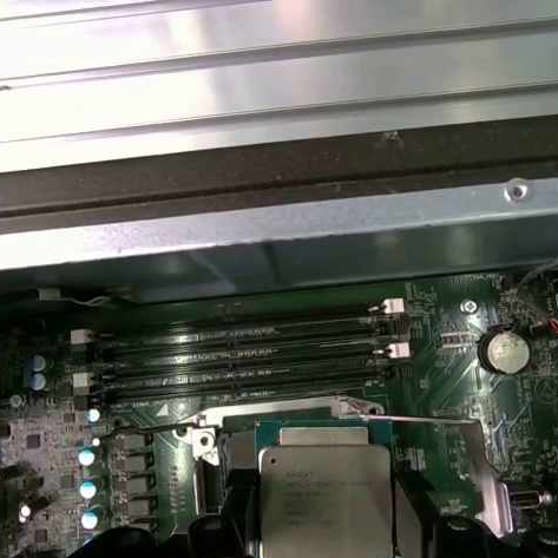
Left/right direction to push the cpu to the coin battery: right.
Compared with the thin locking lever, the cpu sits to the left in the photo.
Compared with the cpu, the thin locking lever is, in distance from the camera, farther.
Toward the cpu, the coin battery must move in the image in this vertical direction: down.
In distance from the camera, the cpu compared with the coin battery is closer.
